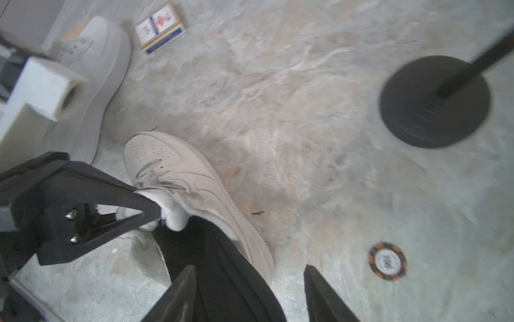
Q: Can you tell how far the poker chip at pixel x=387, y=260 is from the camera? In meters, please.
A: 0.221 meters.
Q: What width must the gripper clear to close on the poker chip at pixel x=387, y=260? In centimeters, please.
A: 4.2 centimeters.
